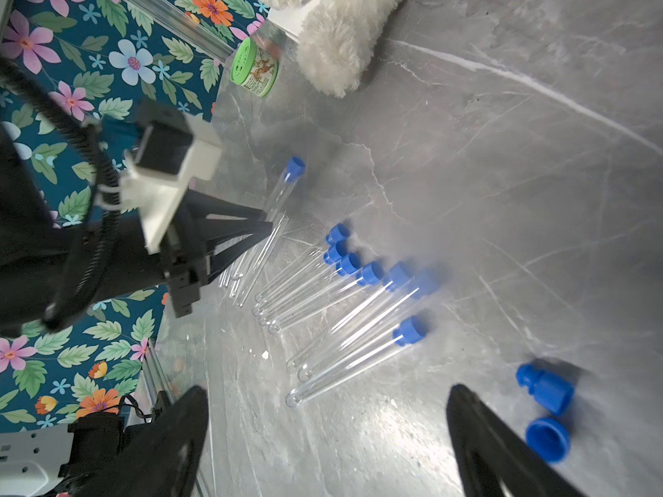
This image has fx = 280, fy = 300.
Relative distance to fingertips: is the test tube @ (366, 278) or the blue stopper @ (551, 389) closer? The blue stopper — that one's closer.
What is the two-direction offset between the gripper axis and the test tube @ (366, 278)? It's 3.6 cm right and 3.7 cm down.
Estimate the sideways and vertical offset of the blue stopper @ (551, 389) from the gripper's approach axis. It's 10.9 cm right and 2.9 cm down.
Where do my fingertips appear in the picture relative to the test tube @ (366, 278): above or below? In the picture, the fingertips are below the test tube @ (366, 278).
